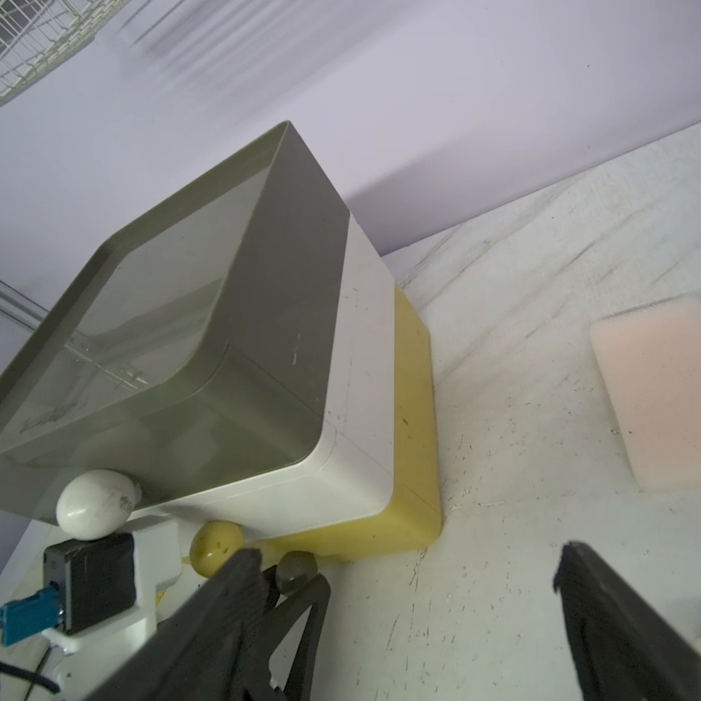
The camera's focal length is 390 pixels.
Question: How far off is the yellow knob at pixel (217, 541) from the hand's fingertips? (in centimetres) Format: JSON
Answer: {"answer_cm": 17.2}

